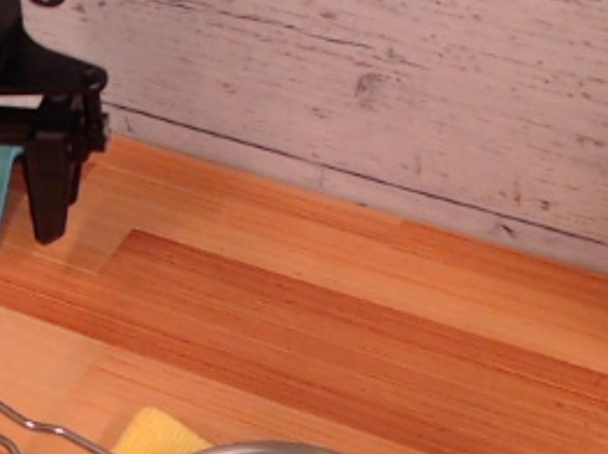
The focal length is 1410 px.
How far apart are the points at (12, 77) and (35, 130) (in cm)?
2.0
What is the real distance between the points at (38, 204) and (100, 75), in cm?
5.5
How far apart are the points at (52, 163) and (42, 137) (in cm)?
1.1
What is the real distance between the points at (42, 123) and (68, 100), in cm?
1.2
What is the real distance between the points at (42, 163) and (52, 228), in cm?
3.1
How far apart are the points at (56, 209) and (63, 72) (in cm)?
5.1
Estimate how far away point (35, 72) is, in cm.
47.6
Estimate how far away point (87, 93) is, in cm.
47.6
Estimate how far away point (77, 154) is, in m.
0.498
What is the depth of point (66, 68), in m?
0.477
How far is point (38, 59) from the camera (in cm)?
48.1
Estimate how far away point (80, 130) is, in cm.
48.6
